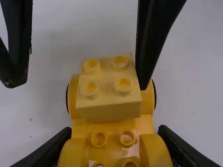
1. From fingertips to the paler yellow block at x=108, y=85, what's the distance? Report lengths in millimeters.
approx. 42 mm
